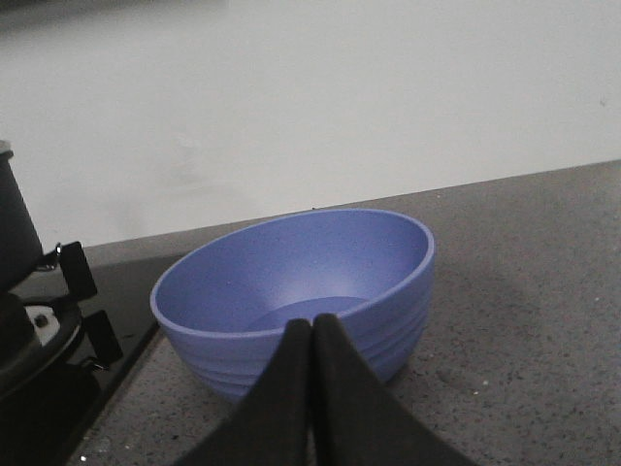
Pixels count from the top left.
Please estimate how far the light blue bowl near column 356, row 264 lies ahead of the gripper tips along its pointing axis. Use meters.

0.182 meters ahead.

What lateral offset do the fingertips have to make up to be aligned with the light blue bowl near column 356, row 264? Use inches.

Probably 1.2 inches to the right.

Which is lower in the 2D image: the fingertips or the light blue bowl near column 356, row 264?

The fingertips are lower in the 2D image.

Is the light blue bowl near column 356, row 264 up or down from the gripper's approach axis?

The gripper should go down.

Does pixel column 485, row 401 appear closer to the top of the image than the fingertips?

No.

